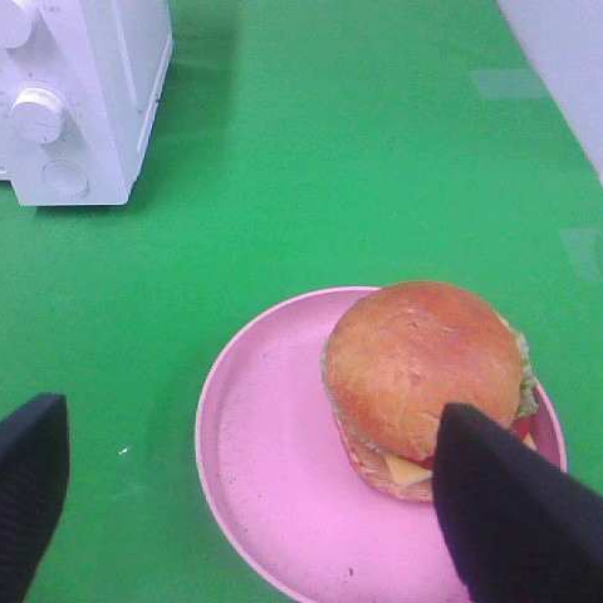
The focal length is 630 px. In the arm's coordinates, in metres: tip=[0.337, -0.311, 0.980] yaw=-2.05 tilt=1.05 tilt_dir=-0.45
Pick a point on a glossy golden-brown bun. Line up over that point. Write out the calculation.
Glossy golden-brown bun: at (421, 364)
Going straight down, the gripper lands: below the image
Offset right in the image ≈ 0.077 m
Offset up in the image ≈ 0.106 m
Image right, in the arm's axes = (cos(yaw), sin(yaw)) = (cos(-2.05), sin(-2.05)) = (-0.461, -0.887)
Image up, in the arm's axes = (-sin(yaw), cos(yaw)) = (0.887, -0.461)
Move = offset right × image right + offset up × image up = 0.077 × (-0.461, -0.887) + 0.106 × (0.887, -0.461) = (0.059, -0.117) m
Target = tip + move = (0.337, -0.311) + (0.059, -0.117) = (0.396, -0.428) m
Length of the move = √(0.059² + (-0.117)²) = 0.131 m
Lined up to begin with (within 0.02 m)? 0.131 ≥ 0.02, so no
